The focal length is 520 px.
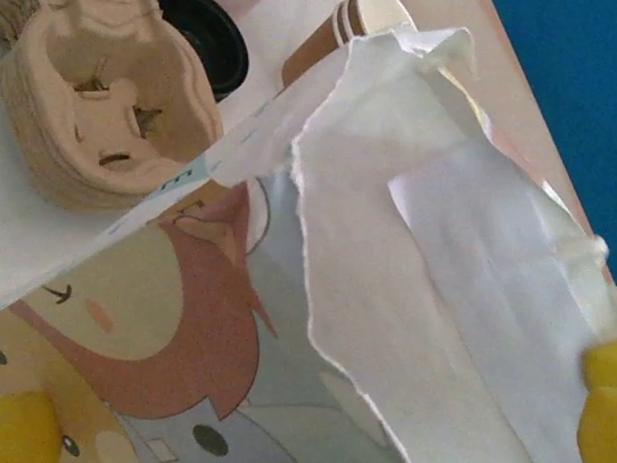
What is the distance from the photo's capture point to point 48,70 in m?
0.249

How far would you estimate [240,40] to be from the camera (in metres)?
0.409

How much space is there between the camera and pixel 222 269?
7.3 cm

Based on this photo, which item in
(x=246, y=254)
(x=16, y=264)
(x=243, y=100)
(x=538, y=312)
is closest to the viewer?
(x=246, y=254)

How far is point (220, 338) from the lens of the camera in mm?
77

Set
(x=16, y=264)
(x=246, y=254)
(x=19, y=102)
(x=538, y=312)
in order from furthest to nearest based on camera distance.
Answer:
1. (x=16, y=264)
2. (x=19, y=102)
3. (x=538, y=312)
4. (x=246, y=254)

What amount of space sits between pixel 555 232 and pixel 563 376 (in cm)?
4.0

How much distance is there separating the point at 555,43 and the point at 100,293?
66.7 cm

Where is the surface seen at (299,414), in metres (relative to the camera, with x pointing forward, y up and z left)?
(0.076, -0.027, 0.001)

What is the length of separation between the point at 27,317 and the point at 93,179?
17.0 cm

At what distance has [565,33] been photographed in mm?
606

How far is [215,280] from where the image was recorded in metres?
0.074

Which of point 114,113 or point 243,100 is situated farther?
point 243,100

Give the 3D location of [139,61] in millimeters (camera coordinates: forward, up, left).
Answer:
(313, 103, 102)

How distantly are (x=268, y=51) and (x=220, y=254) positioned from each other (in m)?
0.462

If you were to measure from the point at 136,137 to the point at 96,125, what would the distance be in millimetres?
25

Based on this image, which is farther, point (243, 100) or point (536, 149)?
point (536, 149)

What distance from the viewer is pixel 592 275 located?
151mm

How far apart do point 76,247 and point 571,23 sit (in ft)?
1.932

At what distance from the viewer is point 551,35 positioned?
616 mm

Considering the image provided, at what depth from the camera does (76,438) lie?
0.100 metres

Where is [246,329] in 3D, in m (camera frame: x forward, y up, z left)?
(0.075, -0.014, 0.009)

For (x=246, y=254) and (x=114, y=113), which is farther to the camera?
(x=114, y=113)
